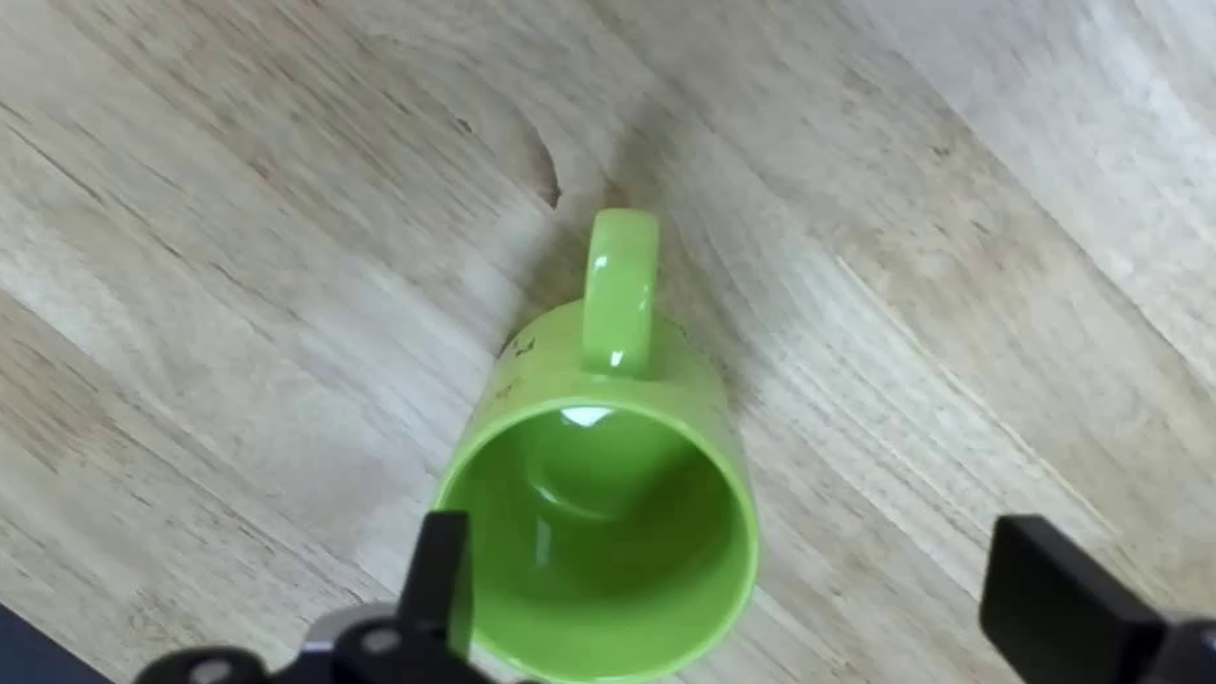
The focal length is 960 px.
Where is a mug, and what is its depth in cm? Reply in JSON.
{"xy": [598, 488], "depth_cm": 33.6}
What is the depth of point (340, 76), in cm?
29.6
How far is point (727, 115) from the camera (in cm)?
29.0
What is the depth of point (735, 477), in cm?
23.2
